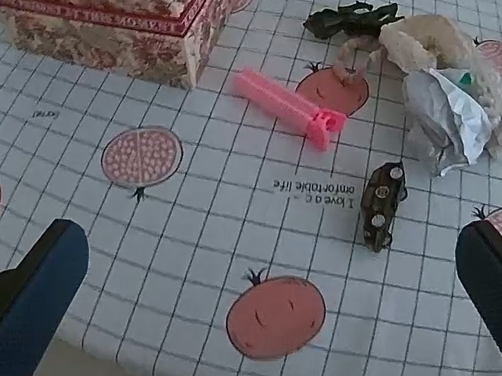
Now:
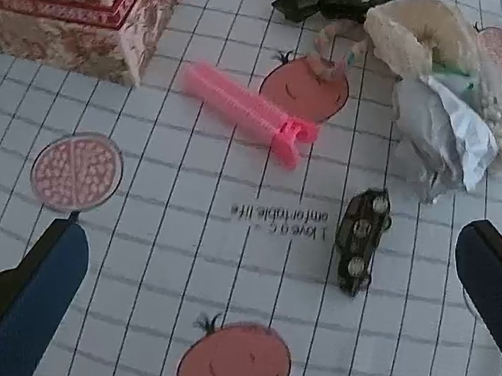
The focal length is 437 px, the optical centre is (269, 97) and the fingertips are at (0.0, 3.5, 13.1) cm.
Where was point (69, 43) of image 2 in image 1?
[138, 51]
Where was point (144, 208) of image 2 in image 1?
[200, 184]
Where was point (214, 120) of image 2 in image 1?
[258, 114]
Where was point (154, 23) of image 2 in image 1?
[208, 38]
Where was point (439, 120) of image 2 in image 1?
[439, 100]
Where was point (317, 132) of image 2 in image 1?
[343, 121]
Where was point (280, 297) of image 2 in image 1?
[315, 254]
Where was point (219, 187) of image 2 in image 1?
[264, 166]
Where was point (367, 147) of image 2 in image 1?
[385, 136]
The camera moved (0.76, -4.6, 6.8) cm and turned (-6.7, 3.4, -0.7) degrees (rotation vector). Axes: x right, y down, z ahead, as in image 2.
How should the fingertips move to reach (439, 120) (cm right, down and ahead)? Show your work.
Match in image 1: (439, 100)
Lens distortion: small
With the camera's turn undone = (439, 100) rotated by (6.7, -3.4, 0.7) degrees = (411, 51)
Disparity in y = 51 - 120 = -69 px
Pixels from centre = 51 - 97 = -46 px
Depth = (focal length * move down - pixels from centre * move ahead) / disparity = (437 * (-4.6) - (-46) * 6.8) / (-69) = (-2010.2 - (-312.8)) / (-69) = -1697.4 / (-69) = 24.6 cm
Right of the camera: about 10.1 cm
Down from the camera: about 1.4 cm
Offset = (right, down, depth) - fingertips = (10.1, 1.4, 24.6) - (0.0, 3.5, 13.1) = (10.1, -2.1, 11.5) cm
Between the fingers? no
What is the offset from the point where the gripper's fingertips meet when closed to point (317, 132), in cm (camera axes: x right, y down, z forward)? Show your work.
Match in image 1: (343, 121)
Lens distortion: small
With the camera's turn undone = (343, 121) rotated by (6.7, -3.4, 0.7) degrees = (317, 71)
Disparity in y = 71 - 132 = -61 px
Pixels from centre = 71 - 97 = -26 px
Depth = (focal length * move down - pixels from centre * move ahead) / disparity = (437 * (-4.6) - (-26) * 6.8) / (-61) = (-2010.2 - (-176.8)) / (-61) = -1833.4 / (-61) = 30.1 cm
Right of the camera = (x - centre x) * depth / focal length = (317 - 269) * 30.1 / 437 = 3.3 cm
Down from the camera = (y - centre y) * depth / focal length = (132 - 97) * 30.1 / 437 = 2.4 cm
Offset = (right, down, depth) - fingertips = (3.3, 2.4, 30.1) - (0.0, 3.5, 13.1) = (3.3, -1.1, 17.0) cm
Between the fingers? no
